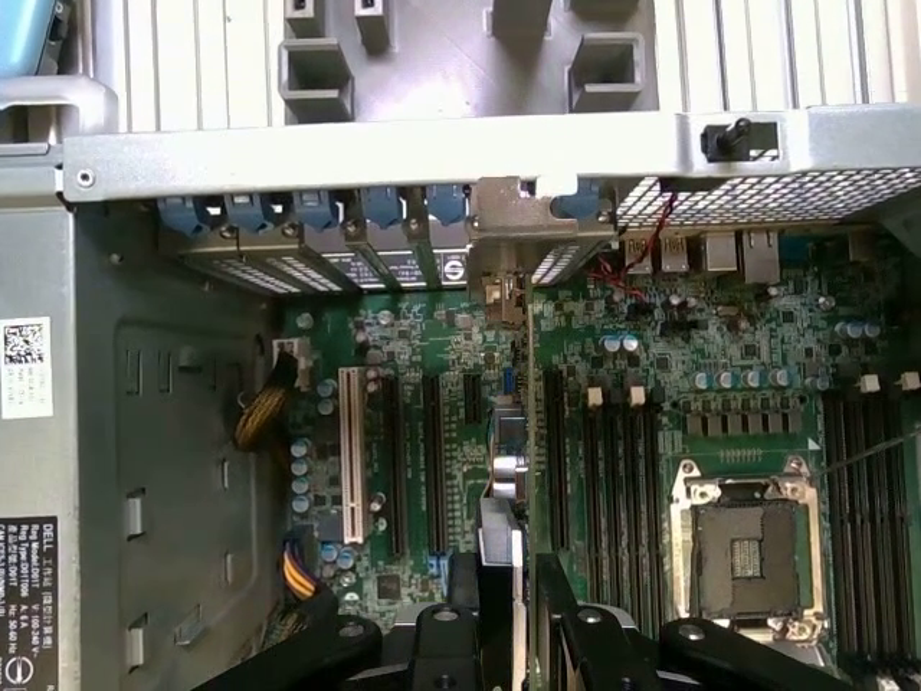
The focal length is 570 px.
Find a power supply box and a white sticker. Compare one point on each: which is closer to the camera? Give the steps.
Power supply box: at (173, 475), depth ≈ 19.3 cm
White sticker: at (26, 369), depth ≈ 14.4 cm
Comparison: 14.4 < 19.3
Closer: white sticker
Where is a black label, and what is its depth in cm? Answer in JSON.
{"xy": [26, 599], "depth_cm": 14.2}
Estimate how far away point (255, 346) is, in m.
0.27
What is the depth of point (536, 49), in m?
0.32
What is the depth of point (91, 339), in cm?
15.2
